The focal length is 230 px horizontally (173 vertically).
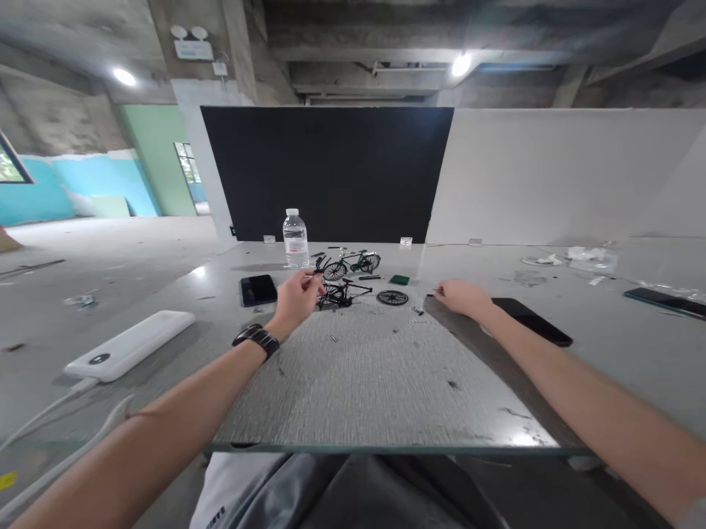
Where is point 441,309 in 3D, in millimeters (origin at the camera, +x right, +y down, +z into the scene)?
(180, 122, 478)

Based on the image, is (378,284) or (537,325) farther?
(378,284)

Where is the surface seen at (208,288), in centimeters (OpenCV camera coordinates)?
(-35.3, 7.5, 54.9)

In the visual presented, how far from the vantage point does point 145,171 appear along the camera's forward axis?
4992 mm

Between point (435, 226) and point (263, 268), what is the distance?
68.5 cm

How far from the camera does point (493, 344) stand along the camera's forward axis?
14.99 inches

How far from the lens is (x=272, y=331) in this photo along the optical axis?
1.074ft

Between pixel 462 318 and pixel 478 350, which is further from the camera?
pixel 462 318

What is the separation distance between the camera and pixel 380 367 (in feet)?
1.082

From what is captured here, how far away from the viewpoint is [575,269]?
2.418ft

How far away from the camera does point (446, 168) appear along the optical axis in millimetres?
819

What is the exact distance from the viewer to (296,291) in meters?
0.373

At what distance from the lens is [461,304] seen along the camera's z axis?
0.426 m

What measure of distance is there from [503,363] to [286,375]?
0.312 meters

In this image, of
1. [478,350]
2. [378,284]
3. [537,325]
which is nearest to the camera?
[478,350]

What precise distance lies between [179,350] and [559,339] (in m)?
0.615

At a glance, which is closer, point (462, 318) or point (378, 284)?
point (462, 318)

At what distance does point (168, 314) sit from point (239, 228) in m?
0.616

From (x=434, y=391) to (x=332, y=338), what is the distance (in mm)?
172

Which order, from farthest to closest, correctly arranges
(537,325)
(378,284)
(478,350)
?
(378,284)
(537,325)
(478,350)

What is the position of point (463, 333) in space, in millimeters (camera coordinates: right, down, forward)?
(191, 159, 407)

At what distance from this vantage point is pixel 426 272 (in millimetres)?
652

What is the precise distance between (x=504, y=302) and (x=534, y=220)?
714 mm
